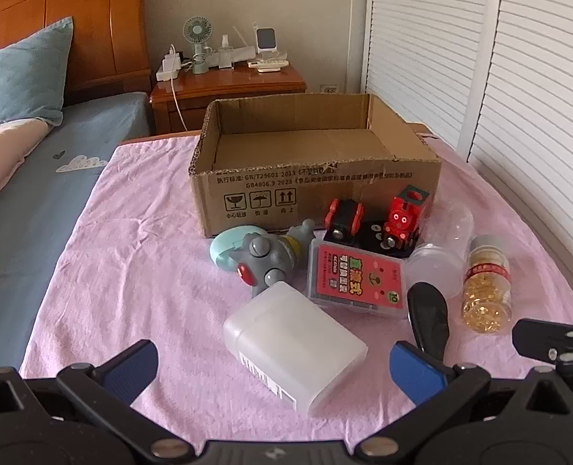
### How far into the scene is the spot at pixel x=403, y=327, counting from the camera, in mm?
Looks like 276 millimeters.

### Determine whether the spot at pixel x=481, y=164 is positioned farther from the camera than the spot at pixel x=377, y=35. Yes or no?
no

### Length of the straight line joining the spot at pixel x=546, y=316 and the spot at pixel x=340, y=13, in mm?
The distance is about 1367 millimeters.

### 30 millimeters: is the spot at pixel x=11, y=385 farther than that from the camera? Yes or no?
yes

